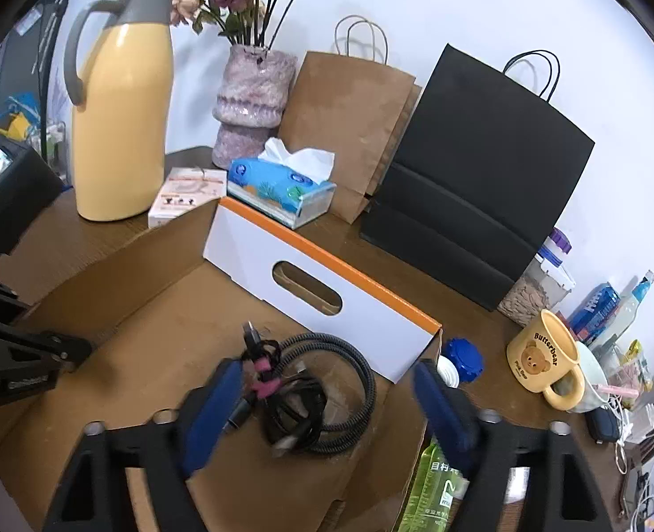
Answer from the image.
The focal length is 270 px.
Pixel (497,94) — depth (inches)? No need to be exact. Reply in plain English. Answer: From the viewpoint of this photo, pixel (497,94) is 10 in away.
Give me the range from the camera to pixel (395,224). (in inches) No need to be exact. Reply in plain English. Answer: The camera sees pixel (395,224) at a depth of 15 in.
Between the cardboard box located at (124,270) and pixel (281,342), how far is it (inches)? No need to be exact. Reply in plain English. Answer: A straight line from pixel (281,342) to the cardboard box located at (124,270) would be 5 in long.
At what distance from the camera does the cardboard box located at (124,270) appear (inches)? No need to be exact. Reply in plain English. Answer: The camera sees the cardboard box located at (124,270) at a depth of 6 in.
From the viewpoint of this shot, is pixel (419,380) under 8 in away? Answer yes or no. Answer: Yes.
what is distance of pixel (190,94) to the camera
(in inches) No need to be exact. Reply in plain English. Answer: The z-distance from the camera to pixel (190,94) is 21 in.
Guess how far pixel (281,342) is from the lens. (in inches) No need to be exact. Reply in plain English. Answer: From where the picture was taken, pixel (281,342) is about 8 in away.
